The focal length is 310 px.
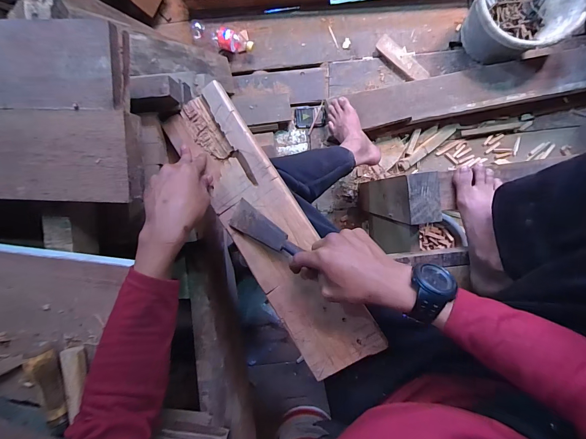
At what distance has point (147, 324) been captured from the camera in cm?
37.0

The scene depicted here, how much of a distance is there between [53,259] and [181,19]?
2.955 ft

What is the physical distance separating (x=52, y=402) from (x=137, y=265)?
0.743 ft

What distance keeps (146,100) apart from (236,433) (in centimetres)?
78.3

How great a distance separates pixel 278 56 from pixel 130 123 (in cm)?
76.8

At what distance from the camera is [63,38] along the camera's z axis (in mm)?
368

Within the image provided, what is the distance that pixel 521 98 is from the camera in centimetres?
92.3

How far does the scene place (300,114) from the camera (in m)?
1.023

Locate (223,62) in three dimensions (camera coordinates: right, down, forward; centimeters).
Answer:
(-21.6, -48.8, 94.8)

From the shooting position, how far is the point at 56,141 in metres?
0.373

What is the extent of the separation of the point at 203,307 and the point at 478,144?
39.10 inches

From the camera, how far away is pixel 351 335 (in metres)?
0.437

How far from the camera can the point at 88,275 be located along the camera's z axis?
0.406m

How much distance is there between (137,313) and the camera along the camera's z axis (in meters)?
0.365

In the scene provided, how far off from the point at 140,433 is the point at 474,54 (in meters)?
1.236

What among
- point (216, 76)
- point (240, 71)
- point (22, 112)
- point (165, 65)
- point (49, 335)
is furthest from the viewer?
point (240, 71)

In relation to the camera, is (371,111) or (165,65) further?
(371,111)

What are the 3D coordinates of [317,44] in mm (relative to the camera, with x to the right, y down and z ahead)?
(81, -576, 1004)

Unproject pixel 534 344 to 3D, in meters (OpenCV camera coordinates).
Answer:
(0.232, 0.120, 0.293)

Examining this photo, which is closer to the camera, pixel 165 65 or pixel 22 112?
pixel 22 112

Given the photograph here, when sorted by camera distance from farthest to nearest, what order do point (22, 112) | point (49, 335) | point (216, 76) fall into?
point (216, 76)
point (49, 335)
point (22, 112)

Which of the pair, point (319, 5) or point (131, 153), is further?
point (319, 5)

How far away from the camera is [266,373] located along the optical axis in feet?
3.891
